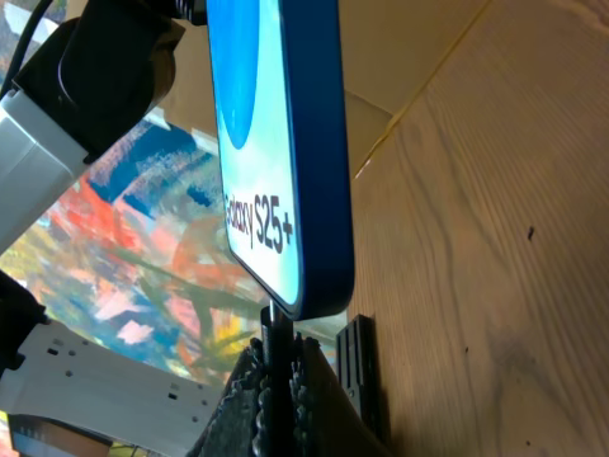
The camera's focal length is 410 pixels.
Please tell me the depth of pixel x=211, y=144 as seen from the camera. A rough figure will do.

842 mm from the camera.

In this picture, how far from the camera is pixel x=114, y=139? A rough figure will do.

220 mm from the camera.

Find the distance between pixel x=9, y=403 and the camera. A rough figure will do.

Roughly 287 mm.

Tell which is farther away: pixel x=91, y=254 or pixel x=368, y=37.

Looks like pixel x=91, y=254.

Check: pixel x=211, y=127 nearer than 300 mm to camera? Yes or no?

No.

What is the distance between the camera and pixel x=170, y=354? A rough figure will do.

Around 1334 mm.

